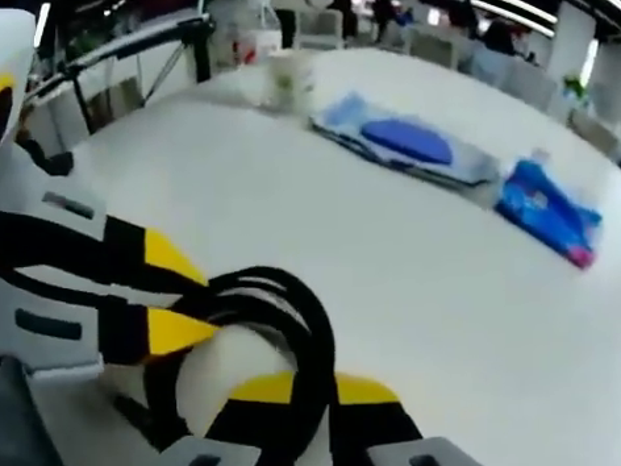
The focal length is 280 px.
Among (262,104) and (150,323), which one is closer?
(150,323)

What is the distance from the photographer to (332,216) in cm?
21.2

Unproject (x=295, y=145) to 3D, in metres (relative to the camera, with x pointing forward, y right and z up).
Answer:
(0.287, -0.016, 0.093)

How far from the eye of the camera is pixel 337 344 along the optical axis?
143 millimetres

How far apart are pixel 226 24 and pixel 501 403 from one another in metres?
5.117

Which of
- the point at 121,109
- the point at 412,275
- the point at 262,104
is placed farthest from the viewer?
the point at 121,109

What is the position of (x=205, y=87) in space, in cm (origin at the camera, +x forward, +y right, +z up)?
(46.2, -20.0, 28.5)

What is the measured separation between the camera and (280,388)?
0.084 meters

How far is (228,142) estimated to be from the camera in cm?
29.3

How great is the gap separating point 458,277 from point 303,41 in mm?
2845

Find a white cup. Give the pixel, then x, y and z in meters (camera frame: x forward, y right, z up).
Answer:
(288, 79), at (0.312, -0.027, 0.193)

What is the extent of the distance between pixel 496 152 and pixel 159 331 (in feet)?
1.409

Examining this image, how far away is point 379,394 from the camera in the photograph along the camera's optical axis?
8.0cm

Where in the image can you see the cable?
(271, 325)

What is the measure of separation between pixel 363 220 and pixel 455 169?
0.416 ft

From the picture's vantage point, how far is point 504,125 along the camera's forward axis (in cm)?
41.9

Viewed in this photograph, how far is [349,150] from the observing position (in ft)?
0.930

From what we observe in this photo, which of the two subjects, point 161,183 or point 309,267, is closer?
point 309,267

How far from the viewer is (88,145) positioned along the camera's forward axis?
32.8 cm
